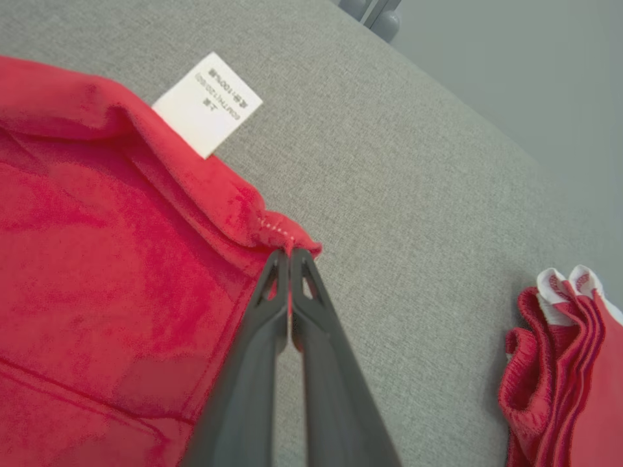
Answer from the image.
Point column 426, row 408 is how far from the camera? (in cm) 19.0 cm
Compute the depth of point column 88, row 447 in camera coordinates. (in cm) 11.3 cm
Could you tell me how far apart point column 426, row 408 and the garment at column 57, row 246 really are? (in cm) 21.1 cm
